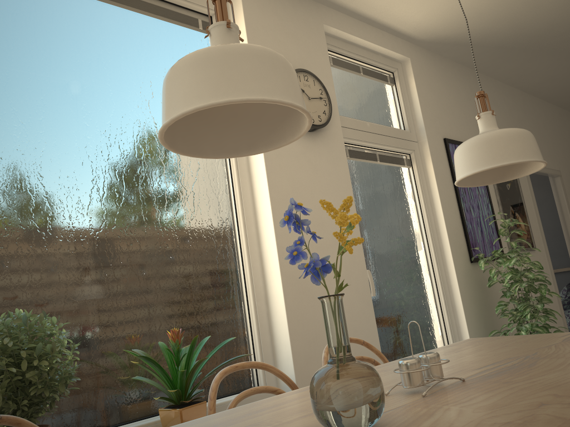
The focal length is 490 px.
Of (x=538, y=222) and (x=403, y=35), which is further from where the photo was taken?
(x=538, y=222)

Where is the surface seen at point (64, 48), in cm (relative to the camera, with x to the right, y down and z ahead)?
(-98, -72, 220)

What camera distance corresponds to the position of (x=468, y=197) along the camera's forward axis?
12.9ft

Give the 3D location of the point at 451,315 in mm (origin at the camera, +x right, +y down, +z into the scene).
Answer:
(1186, 755, 3523)

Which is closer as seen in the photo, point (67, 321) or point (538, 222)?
point (67, 321)

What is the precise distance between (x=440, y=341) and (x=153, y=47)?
8.62 ft

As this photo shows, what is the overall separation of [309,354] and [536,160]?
1590 millimetres

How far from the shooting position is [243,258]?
8.36 ft

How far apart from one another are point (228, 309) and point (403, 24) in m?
2.53

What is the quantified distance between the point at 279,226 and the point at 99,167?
0.91m

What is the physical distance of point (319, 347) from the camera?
8.26ft

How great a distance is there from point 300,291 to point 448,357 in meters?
1.18

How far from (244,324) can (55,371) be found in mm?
1002

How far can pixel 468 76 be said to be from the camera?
14.8ft

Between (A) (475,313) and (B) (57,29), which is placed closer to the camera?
(B) (57,29)

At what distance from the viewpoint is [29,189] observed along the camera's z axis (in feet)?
6.42

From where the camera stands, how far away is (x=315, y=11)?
322 cm

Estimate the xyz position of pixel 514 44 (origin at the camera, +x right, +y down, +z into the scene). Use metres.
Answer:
(1.97, -1.42, 4.25)

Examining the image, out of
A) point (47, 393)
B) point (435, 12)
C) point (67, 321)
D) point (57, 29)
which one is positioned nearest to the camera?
point (47, 393)

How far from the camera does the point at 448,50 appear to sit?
418 cm

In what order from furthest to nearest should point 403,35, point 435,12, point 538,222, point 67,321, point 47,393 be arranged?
point 538,222
point 403,35
point 435,12
point 67,321
point 47,393

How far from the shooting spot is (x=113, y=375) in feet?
6.53

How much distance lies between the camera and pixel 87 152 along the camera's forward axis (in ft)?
7.05
